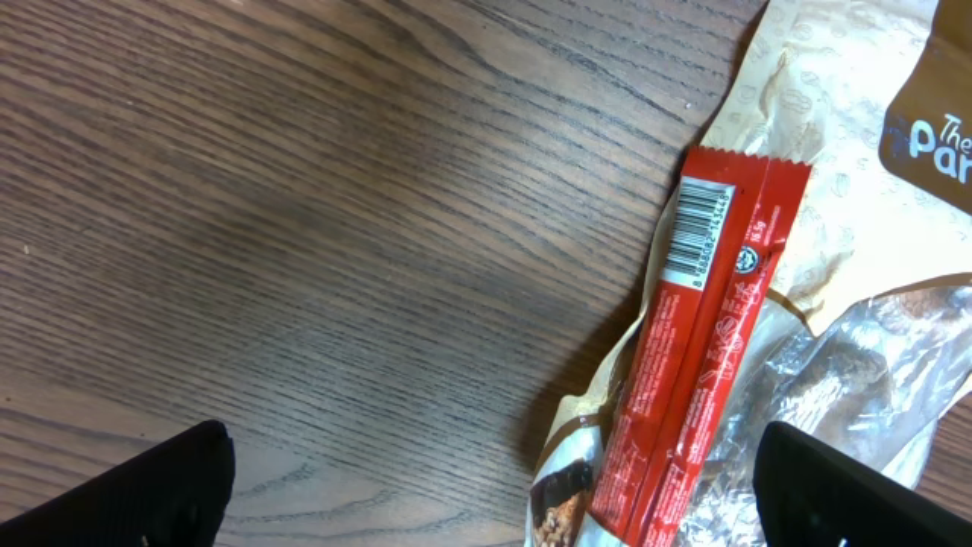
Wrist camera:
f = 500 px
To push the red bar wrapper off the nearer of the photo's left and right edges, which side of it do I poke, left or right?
left
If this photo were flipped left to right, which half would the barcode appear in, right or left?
left
